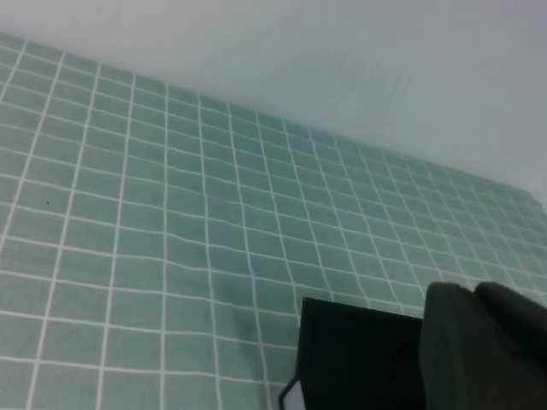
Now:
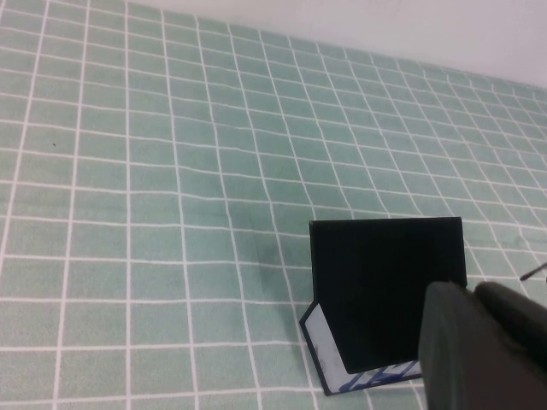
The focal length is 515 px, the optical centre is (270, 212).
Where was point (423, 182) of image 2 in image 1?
[402, 270]
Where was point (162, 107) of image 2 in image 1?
[158, 175]
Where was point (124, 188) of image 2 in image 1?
[111, 251]
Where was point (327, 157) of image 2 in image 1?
[312, 238]
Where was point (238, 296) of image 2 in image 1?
[213, 371]
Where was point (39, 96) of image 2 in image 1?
[39, 154]
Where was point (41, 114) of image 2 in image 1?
[39, 171]
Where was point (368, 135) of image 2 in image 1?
[352, 220]
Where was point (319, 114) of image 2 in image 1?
[306, 195]
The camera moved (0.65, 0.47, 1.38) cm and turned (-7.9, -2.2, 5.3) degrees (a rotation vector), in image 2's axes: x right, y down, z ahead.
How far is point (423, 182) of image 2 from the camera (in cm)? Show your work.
Match in image 1: (402, 270)
Lens distortion: small
With the camera's turn undone = (402, 270) rotated by (7.9, 2.2, -5.3) degrees = (424, 186)
Parallax in y = 186 - 182 = 4 px, too small to triangulate
Estimated depth ≈ 65.9 cm
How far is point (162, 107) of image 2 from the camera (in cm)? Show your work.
Match in image 1: (158, 175)
Lens distortion: small
With the camera's turn undone = (158, 175) rotated by (7.9, 2.2, -5.3) degrees = (170, 113)
Parallax in x = 170 - 162 = 8 px, too small to triangulate
Estimated depth ≈ 59.8 cm
